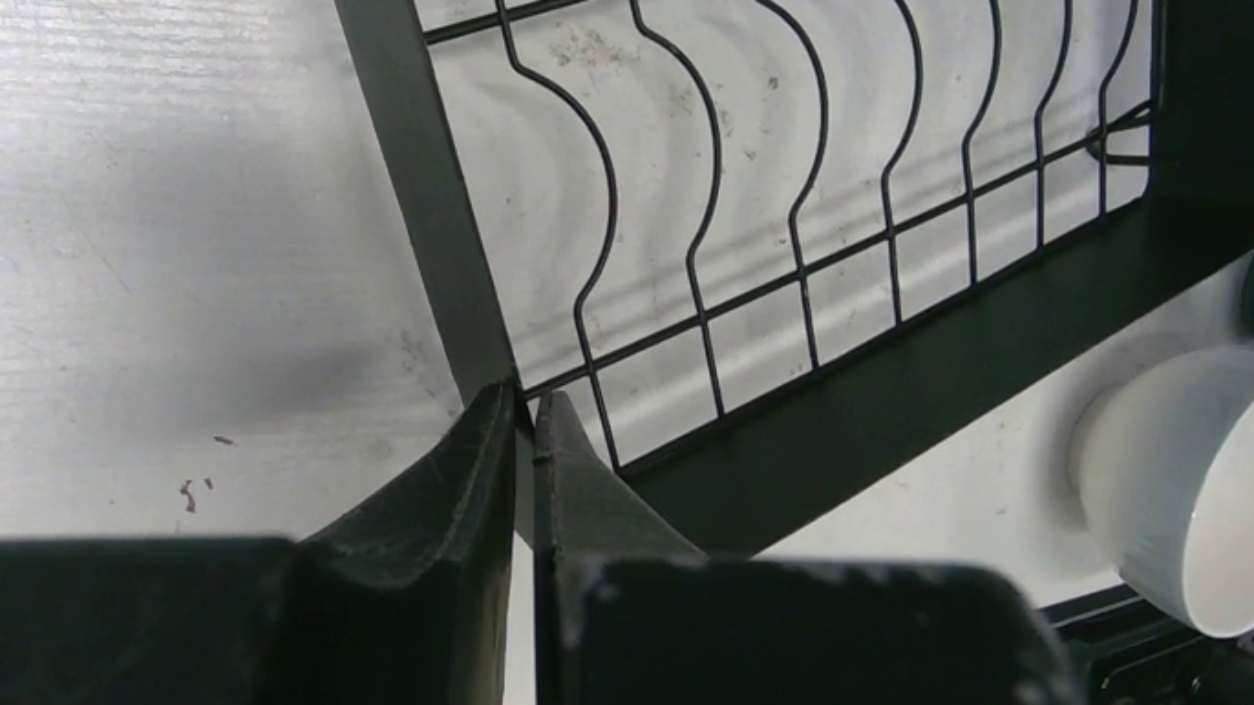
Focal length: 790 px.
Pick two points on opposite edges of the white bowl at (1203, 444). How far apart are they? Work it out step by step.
Actual size: about 11.4 cm
Edge pixels: (1202, 351), (1202, 631)
Size in the image = 631 - 351 = 280 px
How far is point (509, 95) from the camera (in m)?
0.21
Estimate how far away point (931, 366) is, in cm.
26.0
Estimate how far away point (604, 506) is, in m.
0.09
